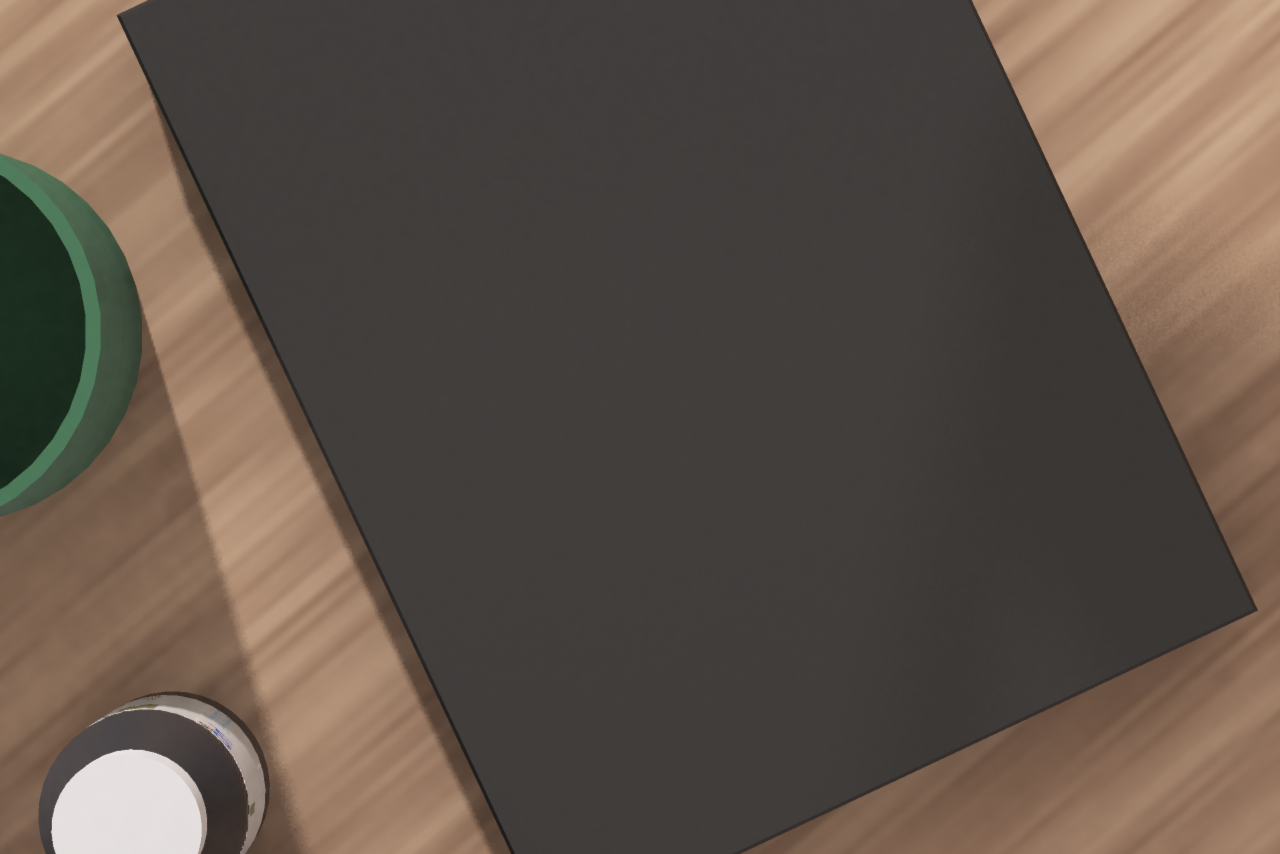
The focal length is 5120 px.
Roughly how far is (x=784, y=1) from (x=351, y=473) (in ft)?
0.448

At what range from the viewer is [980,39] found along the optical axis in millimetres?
1091

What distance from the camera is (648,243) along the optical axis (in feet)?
3.582

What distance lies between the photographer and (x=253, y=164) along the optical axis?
1.092 m

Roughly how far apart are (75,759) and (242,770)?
0.039m

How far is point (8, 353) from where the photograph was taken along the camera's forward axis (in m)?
1.119

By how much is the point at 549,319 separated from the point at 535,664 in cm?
7.4

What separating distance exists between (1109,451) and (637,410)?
101 millimetres

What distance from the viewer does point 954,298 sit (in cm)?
109.2

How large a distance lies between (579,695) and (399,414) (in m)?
0.071

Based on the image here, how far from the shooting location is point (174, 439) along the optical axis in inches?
44.22

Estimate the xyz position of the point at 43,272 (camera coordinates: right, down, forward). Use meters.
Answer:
(-0.130, -0.034, 1.119)

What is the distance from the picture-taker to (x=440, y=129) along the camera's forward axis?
42.97 inches

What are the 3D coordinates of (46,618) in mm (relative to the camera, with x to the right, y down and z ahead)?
(-130, 42, 1123)

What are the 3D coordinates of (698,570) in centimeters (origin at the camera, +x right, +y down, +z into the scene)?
(1.2, 3.1, 109.3)

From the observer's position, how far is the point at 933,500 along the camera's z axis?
43.01 inches

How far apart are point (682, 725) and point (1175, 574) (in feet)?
0.361

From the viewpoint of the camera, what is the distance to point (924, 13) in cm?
109.1
